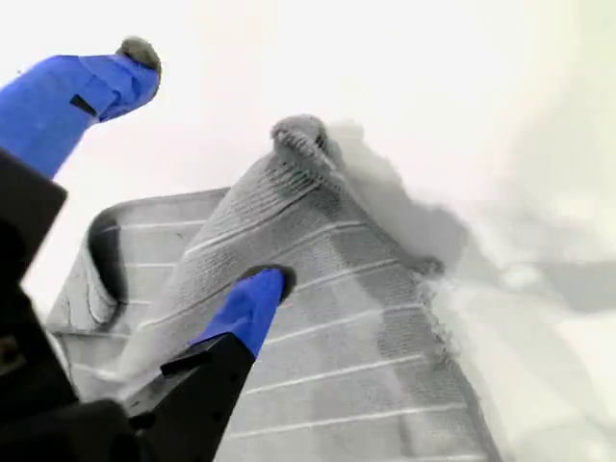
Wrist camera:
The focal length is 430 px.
Operator: Hey, which is nearer the camera, point (562, 83) or point (456, 220)?
Robot: point (562, 83)
Operator: Depth to point (89, 174), please. Measure in cm. Leave out the unit.
Robot: 25
Operator: Camera distance of point (521, 152)? Measure in cm. Leave out the unit.
Robot: 15
Operator: Say the depth of point (364, 158). Measure in cm. Leave out the unit.
Robot: 17
Operator: How far back from the lens is point (462, 89)? Measure in cm. Leave out the unit.
Robot: 15
